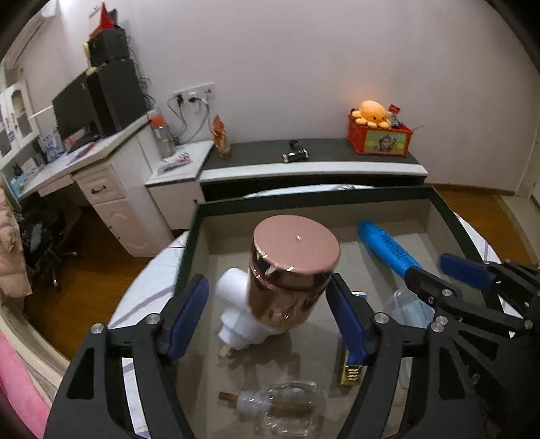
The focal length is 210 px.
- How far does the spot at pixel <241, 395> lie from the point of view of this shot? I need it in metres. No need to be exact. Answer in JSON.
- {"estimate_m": 0.11}
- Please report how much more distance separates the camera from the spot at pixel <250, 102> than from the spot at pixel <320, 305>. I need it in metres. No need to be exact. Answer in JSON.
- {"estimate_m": 0.81}
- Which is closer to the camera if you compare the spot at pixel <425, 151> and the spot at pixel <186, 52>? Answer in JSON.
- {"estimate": "spot at pixel <186, 52>"}
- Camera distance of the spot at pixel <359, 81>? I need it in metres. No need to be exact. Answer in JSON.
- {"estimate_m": 0.86}
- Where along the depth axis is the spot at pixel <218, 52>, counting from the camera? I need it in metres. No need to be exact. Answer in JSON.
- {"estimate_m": 0.78}
